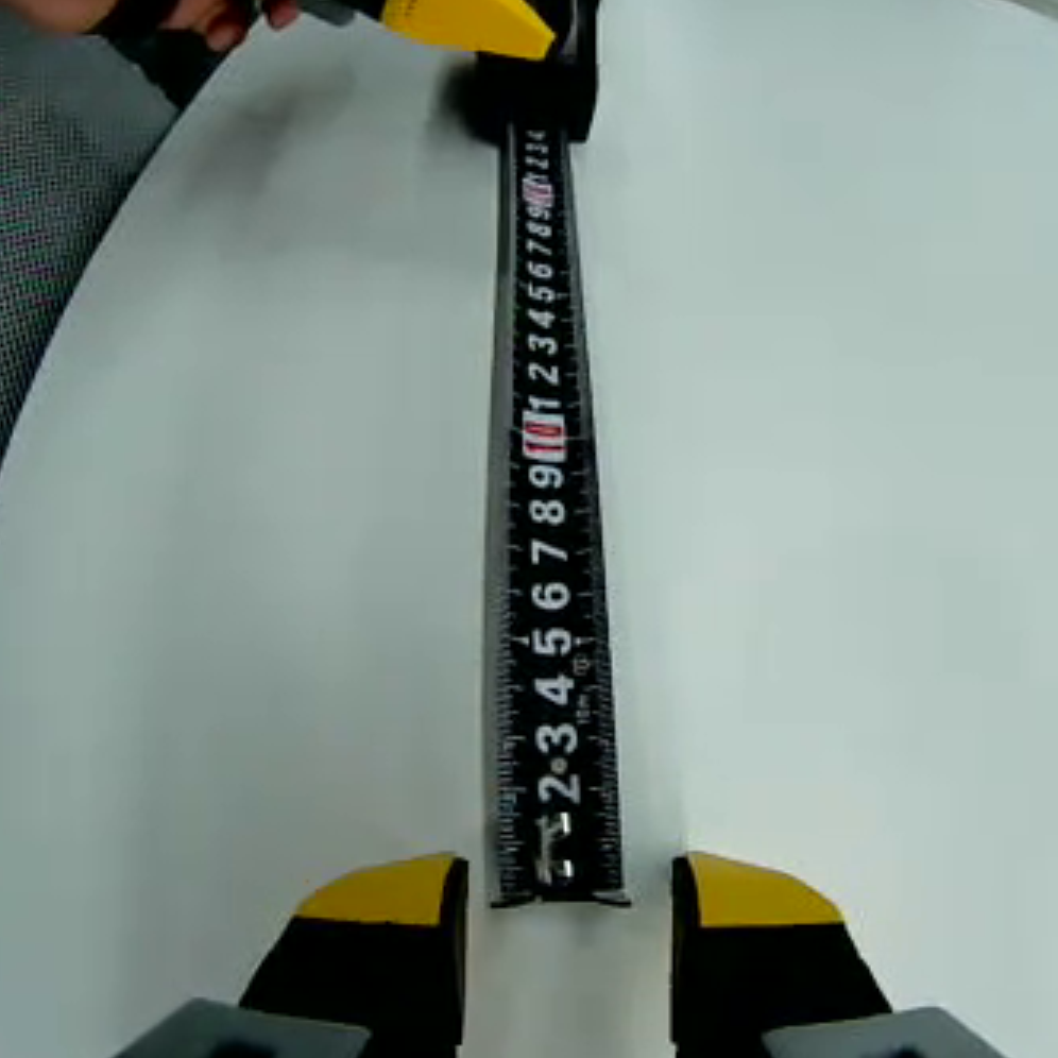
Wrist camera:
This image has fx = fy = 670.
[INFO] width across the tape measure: 2.3cm
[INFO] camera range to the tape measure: 13.8cm
